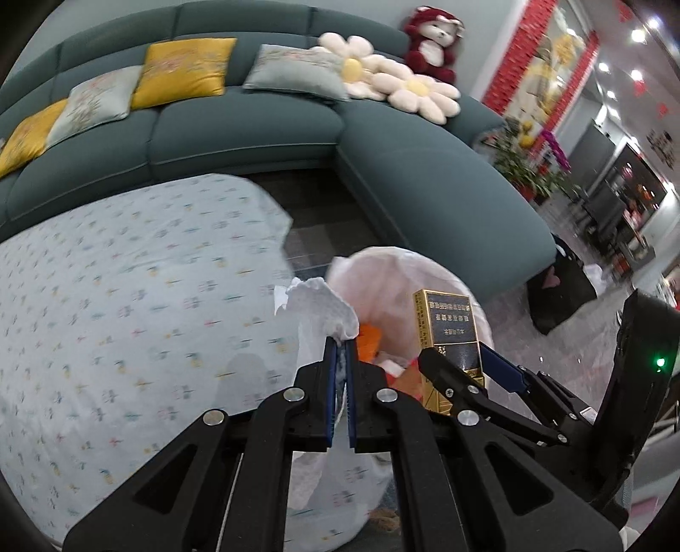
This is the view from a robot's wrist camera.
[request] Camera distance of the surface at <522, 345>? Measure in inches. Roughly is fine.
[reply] 38 inches.
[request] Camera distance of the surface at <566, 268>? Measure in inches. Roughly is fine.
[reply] 35 inches.
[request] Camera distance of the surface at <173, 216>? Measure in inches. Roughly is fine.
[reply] 14 inches.
